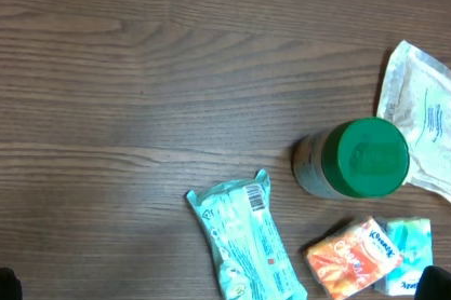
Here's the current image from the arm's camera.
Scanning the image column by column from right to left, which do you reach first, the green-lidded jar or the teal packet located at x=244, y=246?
the green-lidded jar
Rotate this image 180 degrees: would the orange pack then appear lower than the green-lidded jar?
no
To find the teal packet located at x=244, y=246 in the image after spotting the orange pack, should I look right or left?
left
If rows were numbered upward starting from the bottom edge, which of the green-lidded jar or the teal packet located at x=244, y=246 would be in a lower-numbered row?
the teal packet
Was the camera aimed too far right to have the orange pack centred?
no
